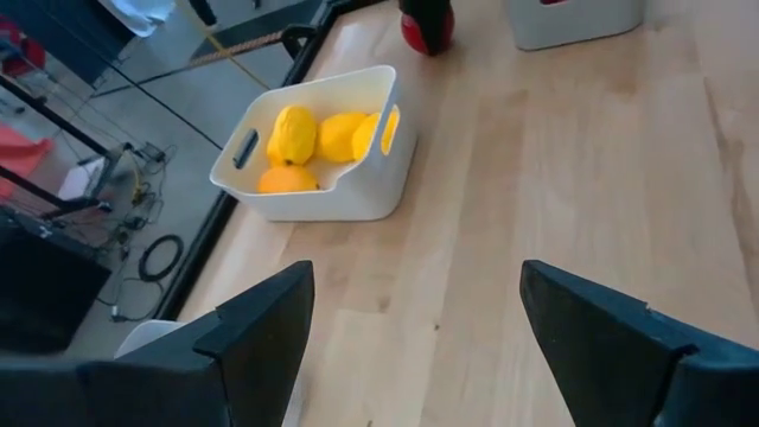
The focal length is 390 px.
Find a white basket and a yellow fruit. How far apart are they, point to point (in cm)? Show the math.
White basket: at (362, 184), depth ≈ 33.5 cm
Yellow fruit: at (338, 128), depth ≈ 40.9 cm
Gap across the image ≈ 7.2 cm
Depth gap = 40.9 - 33.5 = 7.4 cm
Straight-line distance = sqrt(gap across the image^2 + depth gap^2) = sqrt(7.2^2 + 7.4^2) = 10.3 cm
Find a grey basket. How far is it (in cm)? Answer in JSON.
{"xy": [571, 21], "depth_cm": 38.6}
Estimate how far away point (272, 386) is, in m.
0.08
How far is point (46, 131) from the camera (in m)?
3.36
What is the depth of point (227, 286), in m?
0.42
